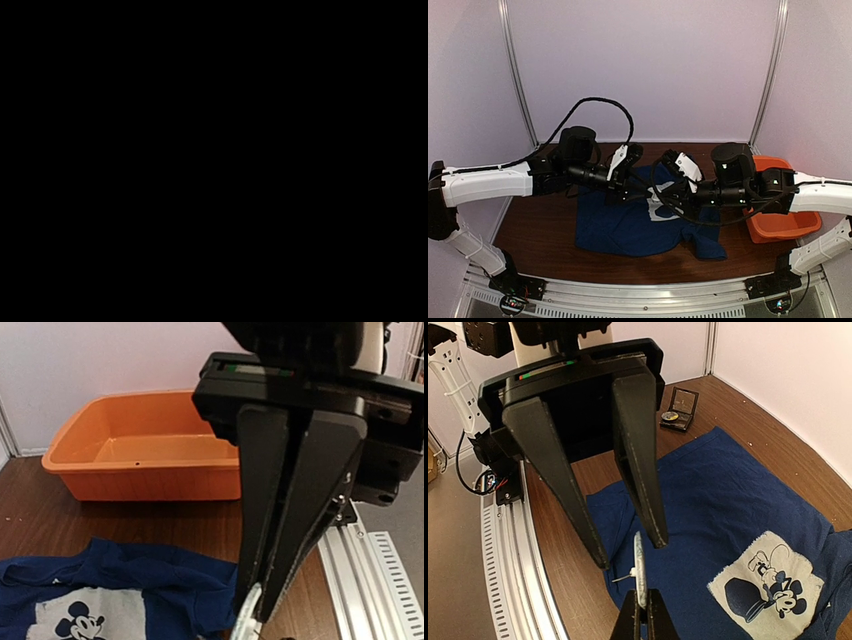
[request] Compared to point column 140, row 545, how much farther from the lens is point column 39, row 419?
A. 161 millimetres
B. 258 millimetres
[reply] B
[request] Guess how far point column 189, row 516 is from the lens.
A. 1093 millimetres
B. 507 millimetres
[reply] B
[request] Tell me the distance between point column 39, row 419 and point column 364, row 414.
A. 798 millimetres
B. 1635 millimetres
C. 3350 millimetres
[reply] A
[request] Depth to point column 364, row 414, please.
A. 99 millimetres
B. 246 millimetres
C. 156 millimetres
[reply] A
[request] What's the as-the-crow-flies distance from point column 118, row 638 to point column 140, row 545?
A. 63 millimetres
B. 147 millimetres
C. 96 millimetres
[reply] B
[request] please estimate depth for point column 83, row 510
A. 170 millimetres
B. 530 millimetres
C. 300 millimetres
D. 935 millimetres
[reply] B
